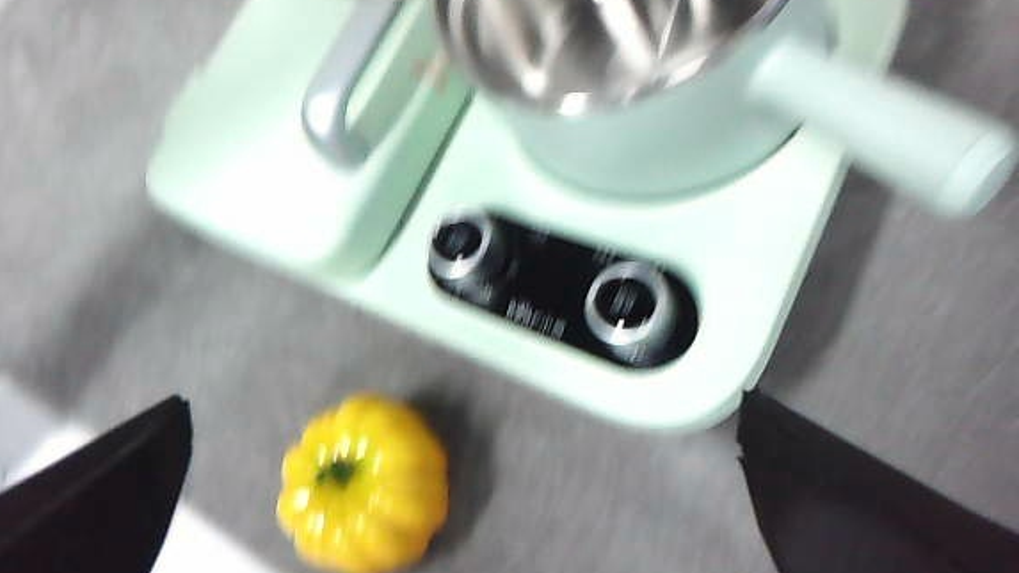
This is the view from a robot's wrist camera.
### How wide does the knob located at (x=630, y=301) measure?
0.038 meters.

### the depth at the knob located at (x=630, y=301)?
0.322 meters.

